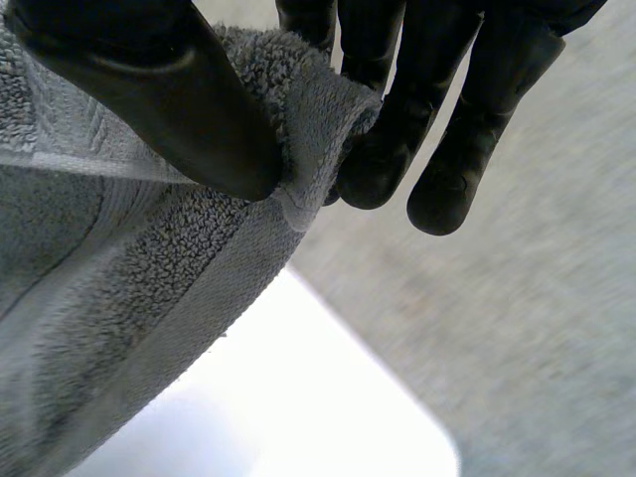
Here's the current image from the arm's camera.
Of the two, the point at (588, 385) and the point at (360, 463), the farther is the point at (588, 385).
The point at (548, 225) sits 58.3 centimeters from the camera.
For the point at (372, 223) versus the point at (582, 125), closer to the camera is the point at (582, 125).
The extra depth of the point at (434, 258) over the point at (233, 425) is 22.5 centimeters.
